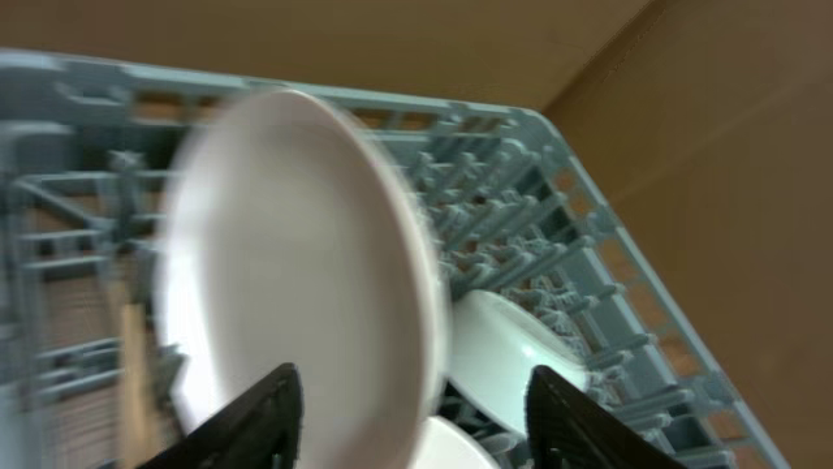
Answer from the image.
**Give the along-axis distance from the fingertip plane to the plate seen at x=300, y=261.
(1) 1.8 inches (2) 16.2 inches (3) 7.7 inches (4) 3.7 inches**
(4)

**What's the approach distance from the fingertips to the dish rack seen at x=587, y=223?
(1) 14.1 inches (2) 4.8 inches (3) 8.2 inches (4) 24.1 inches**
(1)

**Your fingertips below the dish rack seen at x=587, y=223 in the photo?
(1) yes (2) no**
(1)

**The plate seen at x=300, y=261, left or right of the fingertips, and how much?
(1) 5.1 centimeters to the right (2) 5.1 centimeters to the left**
(2)

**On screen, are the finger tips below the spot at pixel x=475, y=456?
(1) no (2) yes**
(1)

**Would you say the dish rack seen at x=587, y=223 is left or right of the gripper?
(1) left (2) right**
(2)

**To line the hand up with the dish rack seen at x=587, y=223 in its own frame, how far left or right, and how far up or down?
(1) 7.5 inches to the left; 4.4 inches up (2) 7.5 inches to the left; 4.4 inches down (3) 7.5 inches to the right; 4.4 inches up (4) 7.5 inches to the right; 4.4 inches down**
(4)

